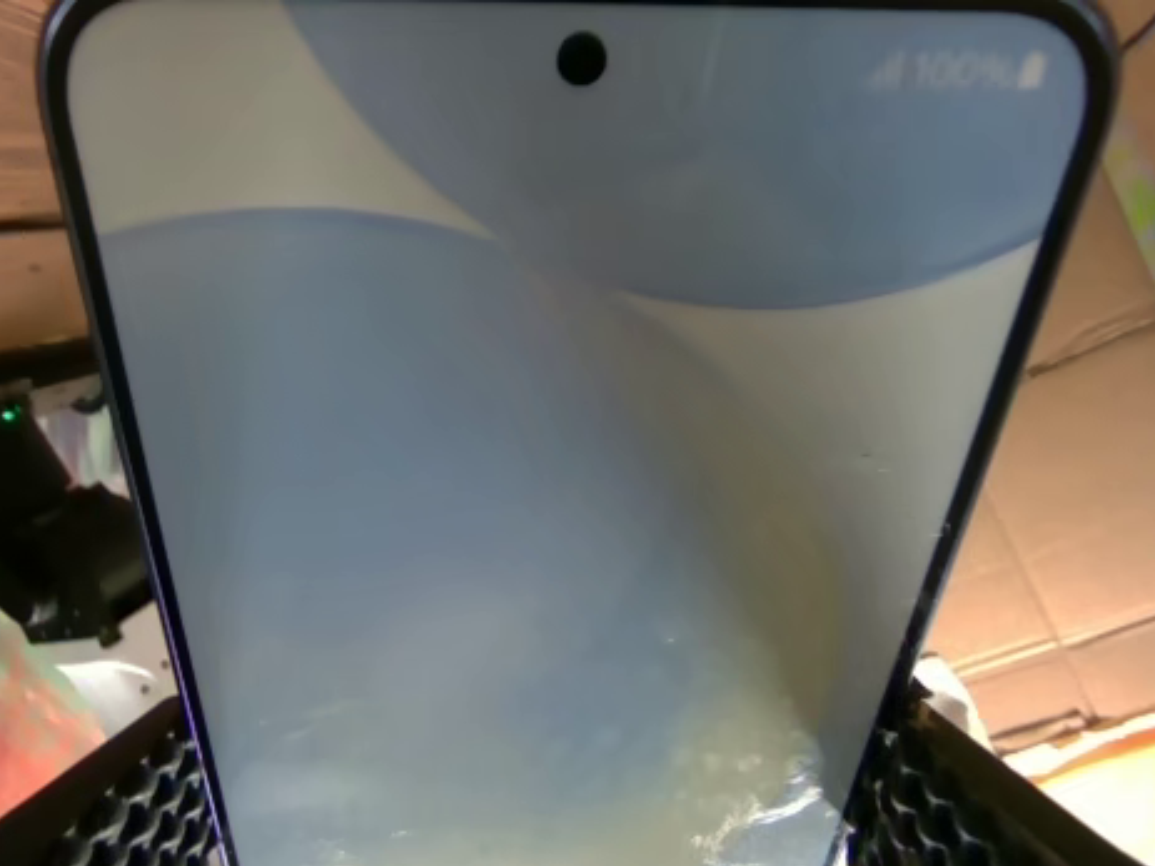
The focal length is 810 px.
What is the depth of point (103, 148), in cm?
5.8
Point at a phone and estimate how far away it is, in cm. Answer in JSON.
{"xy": [567, 275], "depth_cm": 6.2}
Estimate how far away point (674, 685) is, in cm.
8.1
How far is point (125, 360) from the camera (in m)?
0.066
